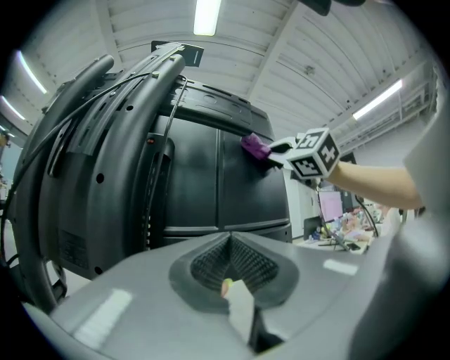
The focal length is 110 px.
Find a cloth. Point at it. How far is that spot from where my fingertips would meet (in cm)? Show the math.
Where the fingertips would meet: at (234, 228), depth ≈ 11.0 cm
Cloth: at (254, 147), depth ≈ 29.7 cm
Forward = object depth - fingertip depth = 29.7 - 11.0 = 18.7 cm
Right of the fingertips ≈ 7.2 cm
Down from the fingertips ≈ -14.7 cm
Distance = sqrt(forward^2 + right^2 + down^2) = sqrt(18.7^2 + 7.2^2 + (-14.7)^2) = 24.9 cm
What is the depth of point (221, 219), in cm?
22.7
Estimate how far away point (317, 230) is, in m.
0.88
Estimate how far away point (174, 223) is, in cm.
18.5
